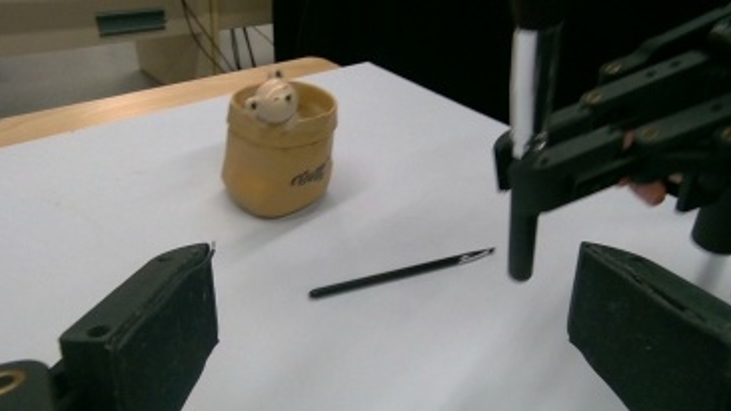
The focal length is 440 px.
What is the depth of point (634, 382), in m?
0.077
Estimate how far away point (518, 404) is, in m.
0.235
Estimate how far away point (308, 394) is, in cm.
22.3
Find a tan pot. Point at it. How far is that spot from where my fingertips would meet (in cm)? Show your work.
Where the fingertips would meet: pixel (385, 267), depth: about 11.4 cm
Tan pot: pixel (278, 160), depth: about 29.6 cm
Ahead = object depth - fingertip depth = 29.6 - 11.4 = 18.2 cm
Right of the fingertips: about -5.7 cm
Down from the fingertips: about -6.1 cm
Total distance = sqrt(ahead^2 + right^2 + down^2) = sqrt(18.2^2 + (-5.7)^2 + (-6.1)^2) = 20.0 cm
